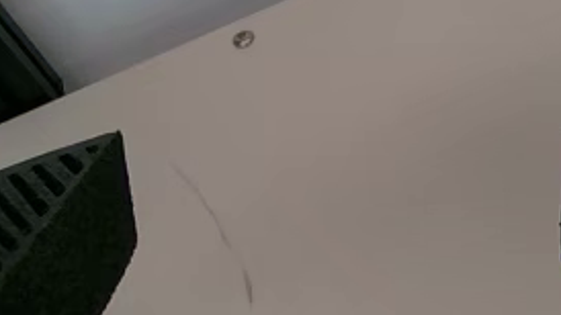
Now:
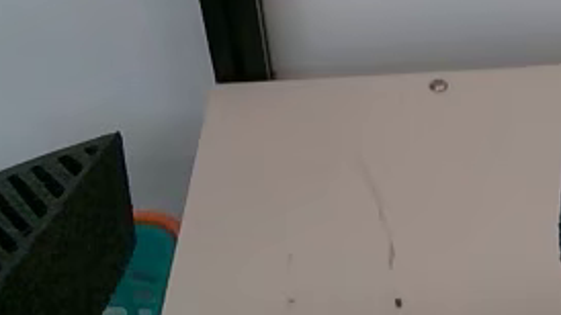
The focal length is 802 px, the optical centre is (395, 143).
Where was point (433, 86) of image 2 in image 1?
[237, 42]
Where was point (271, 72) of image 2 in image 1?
[52, 84]
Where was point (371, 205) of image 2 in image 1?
[209, 226]
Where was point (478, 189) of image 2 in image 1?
[321, 161]
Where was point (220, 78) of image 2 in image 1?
out of view
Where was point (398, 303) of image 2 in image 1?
out of view
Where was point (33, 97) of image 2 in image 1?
out of view
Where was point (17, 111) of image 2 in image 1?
out of view
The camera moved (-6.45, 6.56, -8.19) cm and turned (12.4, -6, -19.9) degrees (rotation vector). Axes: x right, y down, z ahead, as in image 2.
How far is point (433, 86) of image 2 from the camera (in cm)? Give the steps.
Match in image 1: (237, 42)
Lens distortion: small
With the camera's turn undone = (237, 42) rotated by (-12.4, 6, 19.9) degrees = (336, 181)
Shift in x = 336 - 433 = -97 px
Pixels from centre = 336 - 395 = -59 px
Depth = (focal length × move right - pixels from centre × move ahead) / shift = (802 × (-6.45) - (-59) × (-8.19)) / (-97) = (-5172.9 - 483.21) / (-97) = -5656.11 / (-97) = 58.3 cm
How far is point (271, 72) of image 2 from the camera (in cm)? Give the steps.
Match in image 1: (52, 84)
Lens distortion: small
With the camera's turn undone = (52, 84) rotated by (-12.4, 6, 19.9) degrees = (157, 159)
Shift in x = 157 - 271 = -114 px
Pixels from centre = 157 - 395 = -238 px
Depth = (focal length × move right - pixels from centre × move ahead) / shift = (802 × (-6.45) - (-238) × (-8.19)) / (-114) = (-5172.9 - 1949.22) / (-114) = -7122.12 / (-114) = 62.5 cm
